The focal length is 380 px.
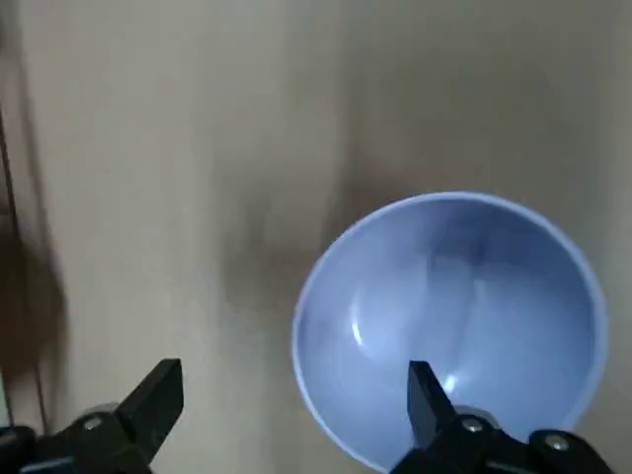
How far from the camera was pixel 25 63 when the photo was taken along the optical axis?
0.21 metres

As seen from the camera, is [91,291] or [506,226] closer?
[506,226]

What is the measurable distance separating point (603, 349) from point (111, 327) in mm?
281

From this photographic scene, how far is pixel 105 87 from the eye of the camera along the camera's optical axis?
21.2 cm

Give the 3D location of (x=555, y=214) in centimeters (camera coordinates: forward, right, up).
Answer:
(21.4, 13.4, 1.6)

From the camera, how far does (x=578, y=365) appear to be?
0.19m

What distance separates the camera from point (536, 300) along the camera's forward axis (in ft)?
0.66

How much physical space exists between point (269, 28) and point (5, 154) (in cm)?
16.8

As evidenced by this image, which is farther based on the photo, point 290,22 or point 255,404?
point 255,404

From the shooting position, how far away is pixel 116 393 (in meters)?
0.24

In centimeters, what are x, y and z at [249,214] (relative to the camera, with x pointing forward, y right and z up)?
(22.0, -3.9, 1.6)

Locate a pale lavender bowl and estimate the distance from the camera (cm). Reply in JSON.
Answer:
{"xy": [454, 326], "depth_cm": 21.8}

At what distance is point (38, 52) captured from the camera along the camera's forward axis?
211mm

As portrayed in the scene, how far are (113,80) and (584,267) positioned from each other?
0.863ft

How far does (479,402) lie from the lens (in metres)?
0.21

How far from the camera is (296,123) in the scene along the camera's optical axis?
21.1cm

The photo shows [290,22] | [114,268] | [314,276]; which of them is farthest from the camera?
[114,268]

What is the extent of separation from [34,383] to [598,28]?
387 mm
